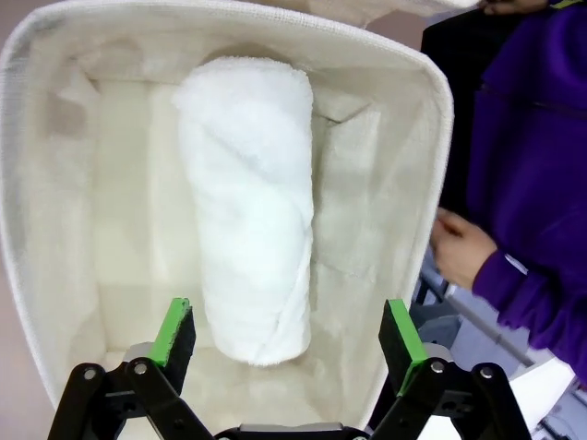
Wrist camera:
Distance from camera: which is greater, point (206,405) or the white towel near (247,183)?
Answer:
Point (206,405).
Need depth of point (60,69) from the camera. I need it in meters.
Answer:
Roughly 0.139 meters.
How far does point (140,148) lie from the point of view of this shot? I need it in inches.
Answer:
Roughly 9.0 inches.
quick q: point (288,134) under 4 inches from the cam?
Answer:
No.
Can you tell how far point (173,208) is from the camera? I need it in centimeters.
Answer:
Roughly 25.3 centimeters.
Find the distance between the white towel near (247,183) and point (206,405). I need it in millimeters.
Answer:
Roughly 193 millimeters.
